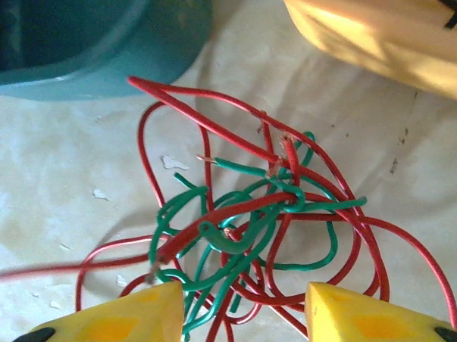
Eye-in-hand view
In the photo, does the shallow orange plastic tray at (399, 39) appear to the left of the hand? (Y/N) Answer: N
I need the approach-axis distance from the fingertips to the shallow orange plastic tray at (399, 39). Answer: 1.6cm
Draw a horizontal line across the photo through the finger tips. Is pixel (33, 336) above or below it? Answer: below
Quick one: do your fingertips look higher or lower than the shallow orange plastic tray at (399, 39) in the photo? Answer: lower
